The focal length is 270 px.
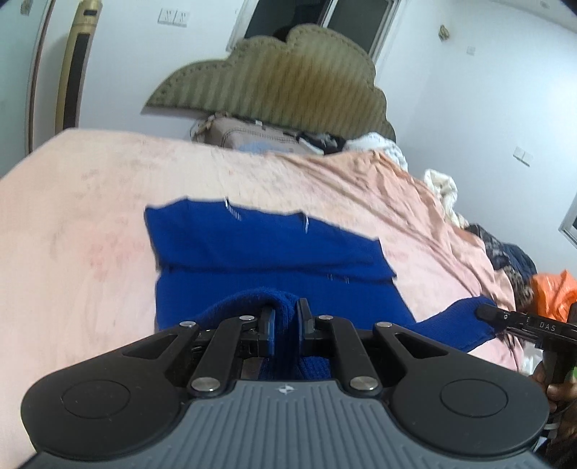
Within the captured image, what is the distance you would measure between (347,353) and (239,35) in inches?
68.32

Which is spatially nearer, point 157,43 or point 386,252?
point 386,252

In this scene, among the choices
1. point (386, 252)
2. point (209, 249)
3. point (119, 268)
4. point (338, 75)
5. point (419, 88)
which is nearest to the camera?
point (119, 268)

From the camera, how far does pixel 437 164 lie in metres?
2.063

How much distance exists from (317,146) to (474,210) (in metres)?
1.389

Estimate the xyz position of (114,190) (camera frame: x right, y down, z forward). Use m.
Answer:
(-0.332, -0.097, 0.444)

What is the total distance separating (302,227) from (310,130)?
1490mm

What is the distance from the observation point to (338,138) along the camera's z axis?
4.692 ft

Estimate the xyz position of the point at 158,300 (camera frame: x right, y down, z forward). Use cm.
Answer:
(-15.3, 7.2, 29.7)

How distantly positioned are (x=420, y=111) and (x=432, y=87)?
29.3cm

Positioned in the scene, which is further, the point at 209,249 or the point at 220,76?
the point at 220,76

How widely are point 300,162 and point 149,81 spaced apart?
3.411 feet

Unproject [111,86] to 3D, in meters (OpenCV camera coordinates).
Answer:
(-0.942, -0.838, 1.063)

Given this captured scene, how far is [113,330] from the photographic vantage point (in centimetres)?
24.0

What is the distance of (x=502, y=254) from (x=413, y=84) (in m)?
1.958

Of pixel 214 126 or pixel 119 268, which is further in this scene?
pixel 214 126

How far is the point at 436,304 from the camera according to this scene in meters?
0.500

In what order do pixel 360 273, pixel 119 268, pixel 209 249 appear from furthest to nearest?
pixel 360 273
pixel 209 249
pixel 119 268

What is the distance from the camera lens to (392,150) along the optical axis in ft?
3.776

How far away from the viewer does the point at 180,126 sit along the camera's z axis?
1426 millimetres

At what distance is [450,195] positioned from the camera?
1.021 m

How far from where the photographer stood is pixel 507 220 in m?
1.502

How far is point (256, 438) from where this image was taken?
43mm
